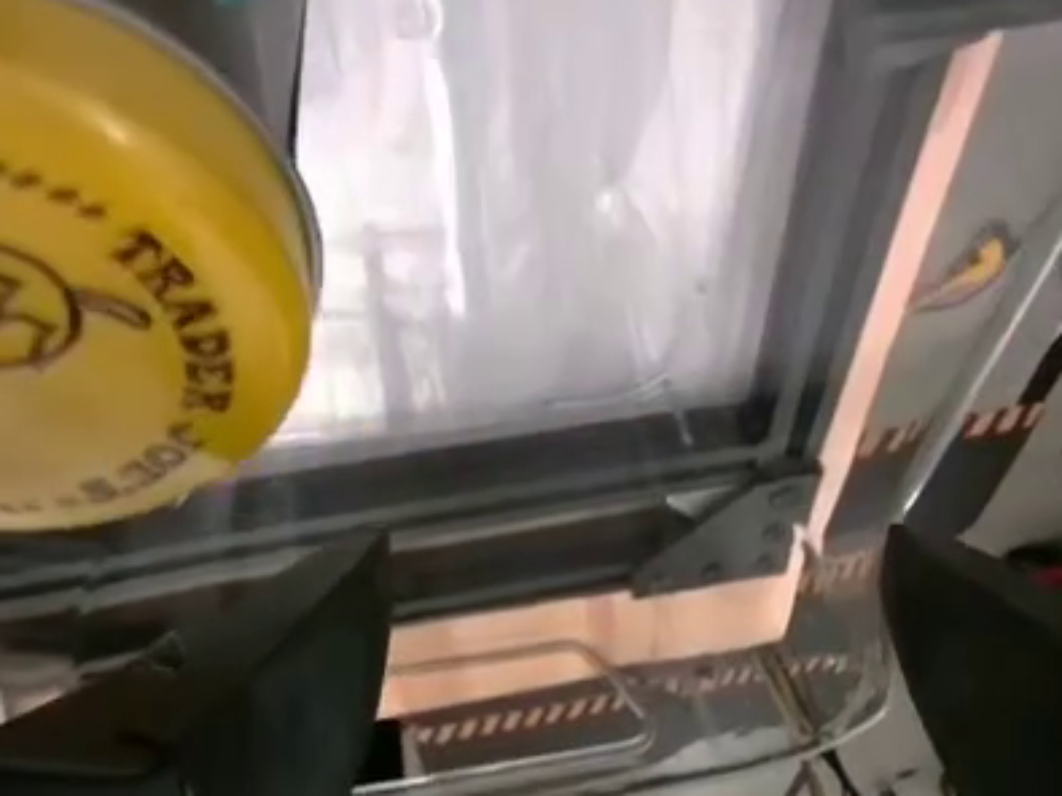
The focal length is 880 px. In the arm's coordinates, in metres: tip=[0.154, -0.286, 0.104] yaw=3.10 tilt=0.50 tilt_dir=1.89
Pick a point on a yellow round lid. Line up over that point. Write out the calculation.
Yellow round lid: pixel (17, 224)
Going straight down, the gripper lands at: (520, 113)
Gap right in the picture ≈ -0.055 m
Gap up in the picture ≈ 0.052 m (measured parallel to the ground, though from here the point appears below the landing spot)
Picture right, in the arm's axes = (cos(yaw), sin(yaw)) = (cos(3.10), sin(3.10)) = (-0.999, 0.042)
Picture up, in the arm's axes = (-sin(yaw), cos(yaw)) = (-0.042, -0.999)
Move = gap right · picture right + gap up · picture up = -0.055 · (-0.999, 0.042) + 0.052 · (-0.042, -0.999) = (0.053, -0.054) m
New position = tip + move = (0.154, -0.286) + (0.053, -0.054) = (0.207, -0.340) m
Length of the move = √(0.053² + (-0.054)²) = 0.076 m
Lined up before the move (within 0.02 m)? 0.076 ≥ 0.02, so no
